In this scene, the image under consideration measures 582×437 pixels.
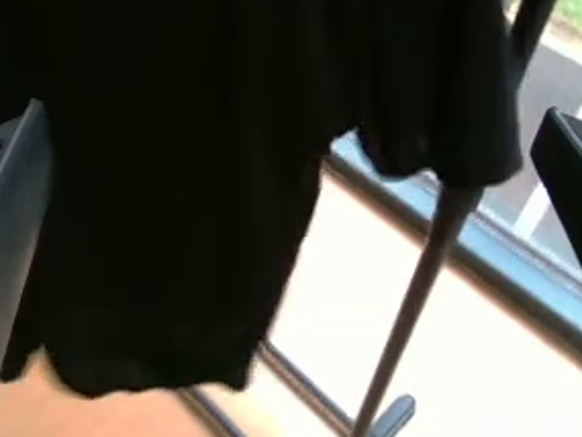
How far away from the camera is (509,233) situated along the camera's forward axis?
1409 mm

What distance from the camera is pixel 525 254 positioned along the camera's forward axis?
4.586 feet

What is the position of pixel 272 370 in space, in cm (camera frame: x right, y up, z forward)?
(-3.8, -27.9, 124.2)

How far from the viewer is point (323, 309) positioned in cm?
132.6

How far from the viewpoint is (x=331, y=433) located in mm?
1189

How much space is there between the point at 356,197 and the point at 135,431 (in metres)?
0.677

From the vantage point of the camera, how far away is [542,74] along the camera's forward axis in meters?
1.227

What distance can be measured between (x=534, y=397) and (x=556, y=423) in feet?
0.182

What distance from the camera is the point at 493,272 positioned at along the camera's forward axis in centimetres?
137.6

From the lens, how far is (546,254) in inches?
54.43

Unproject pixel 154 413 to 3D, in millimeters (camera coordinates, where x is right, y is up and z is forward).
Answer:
(-246, -346, 1186)

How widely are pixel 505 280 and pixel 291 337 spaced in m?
0.449

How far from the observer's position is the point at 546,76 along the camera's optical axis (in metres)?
1.230

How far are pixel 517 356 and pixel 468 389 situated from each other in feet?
0.412

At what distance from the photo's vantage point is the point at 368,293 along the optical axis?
1.355m

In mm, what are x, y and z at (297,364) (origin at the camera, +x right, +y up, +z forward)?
(8, -270, 1257)
